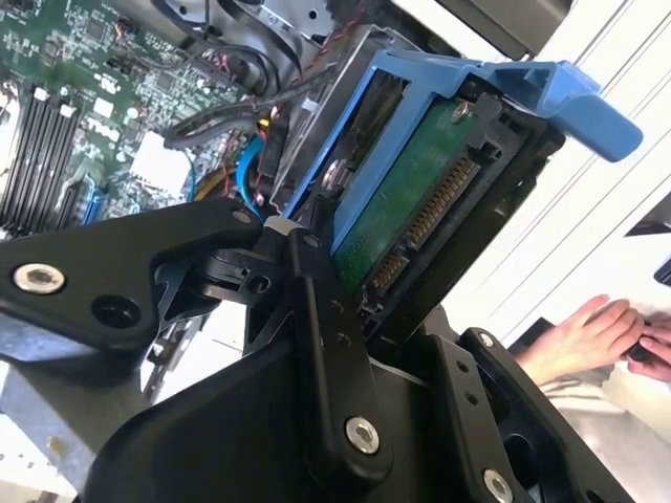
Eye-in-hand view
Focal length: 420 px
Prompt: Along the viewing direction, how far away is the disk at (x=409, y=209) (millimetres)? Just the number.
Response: 103

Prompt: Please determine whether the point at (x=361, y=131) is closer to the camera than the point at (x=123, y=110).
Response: Yes.

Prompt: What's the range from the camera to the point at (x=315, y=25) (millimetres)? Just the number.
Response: 251

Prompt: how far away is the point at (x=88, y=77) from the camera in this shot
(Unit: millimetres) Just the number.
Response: 332

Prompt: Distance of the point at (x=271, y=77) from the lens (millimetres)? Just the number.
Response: 340

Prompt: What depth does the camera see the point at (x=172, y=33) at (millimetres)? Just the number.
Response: 326

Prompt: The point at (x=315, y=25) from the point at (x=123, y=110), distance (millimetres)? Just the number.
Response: 190

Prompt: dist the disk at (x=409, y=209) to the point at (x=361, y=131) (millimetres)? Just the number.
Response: 69

